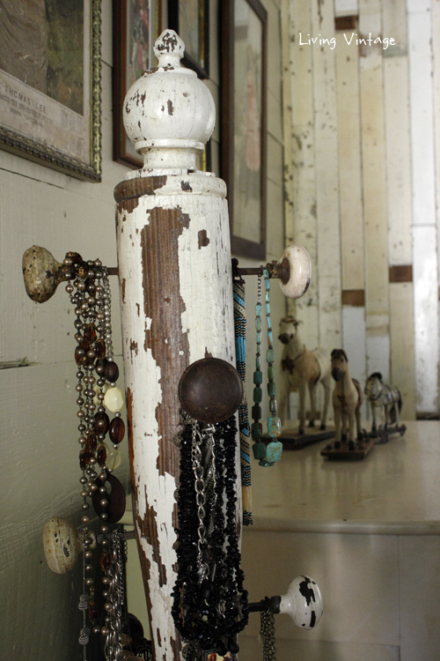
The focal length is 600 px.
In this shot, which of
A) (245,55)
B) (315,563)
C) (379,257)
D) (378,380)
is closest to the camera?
(315,563)

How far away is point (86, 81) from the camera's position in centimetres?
93

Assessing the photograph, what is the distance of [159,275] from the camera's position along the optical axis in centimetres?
51

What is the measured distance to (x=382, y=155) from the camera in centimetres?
241

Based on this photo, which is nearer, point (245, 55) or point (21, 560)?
point (21, 560)

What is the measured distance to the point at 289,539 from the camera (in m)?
0.91

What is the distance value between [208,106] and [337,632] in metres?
0.75

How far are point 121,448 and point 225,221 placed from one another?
0.67 m

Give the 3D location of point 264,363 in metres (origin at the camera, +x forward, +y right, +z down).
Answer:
(2.01, 0.15, 0.11)

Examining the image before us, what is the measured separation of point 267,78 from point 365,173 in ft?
1.84

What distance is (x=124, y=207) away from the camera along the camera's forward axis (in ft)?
1.72

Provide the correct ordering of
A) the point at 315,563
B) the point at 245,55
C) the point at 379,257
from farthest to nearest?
the point at 379,257
the point at 245,55
the point at 315,563

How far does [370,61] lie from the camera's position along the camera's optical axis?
7.91ft

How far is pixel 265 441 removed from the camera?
1.49m

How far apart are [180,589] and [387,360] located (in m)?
2.05

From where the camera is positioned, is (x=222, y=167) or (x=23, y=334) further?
(x=222, y=167)

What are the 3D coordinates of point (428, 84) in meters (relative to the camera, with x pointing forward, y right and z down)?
(2.36, 0.82, -0.97)

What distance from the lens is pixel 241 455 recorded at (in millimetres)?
598

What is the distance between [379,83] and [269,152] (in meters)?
0.56

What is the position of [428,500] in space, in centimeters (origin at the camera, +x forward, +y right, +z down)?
(101, 35, 29)

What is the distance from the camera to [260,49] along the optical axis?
2.07 m

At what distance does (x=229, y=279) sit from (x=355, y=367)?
6.58ft

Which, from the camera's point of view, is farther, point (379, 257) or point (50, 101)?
point (379, 257)
